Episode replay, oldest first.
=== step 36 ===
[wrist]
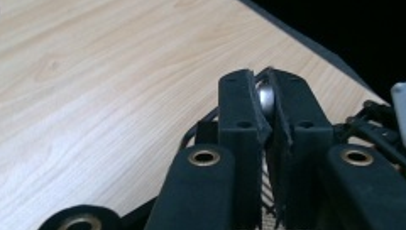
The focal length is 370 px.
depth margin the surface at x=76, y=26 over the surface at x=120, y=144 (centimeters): 6.8
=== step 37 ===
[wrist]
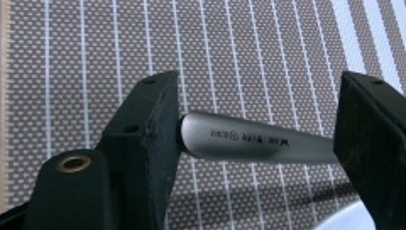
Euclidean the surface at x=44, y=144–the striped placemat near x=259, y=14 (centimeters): 11.4
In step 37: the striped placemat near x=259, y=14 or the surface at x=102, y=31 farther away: striped placemat near x=259, y=14
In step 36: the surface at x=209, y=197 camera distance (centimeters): 6.6
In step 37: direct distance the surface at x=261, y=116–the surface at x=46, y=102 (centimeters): 8.8
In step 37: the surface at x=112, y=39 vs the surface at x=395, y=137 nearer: surface at x=395, y=137
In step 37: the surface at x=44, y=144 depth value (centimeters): 13.9
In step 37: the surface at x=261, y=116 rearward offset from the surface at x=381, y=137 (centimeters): 8.2
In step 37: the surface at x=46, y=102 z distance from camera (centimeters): 14.4
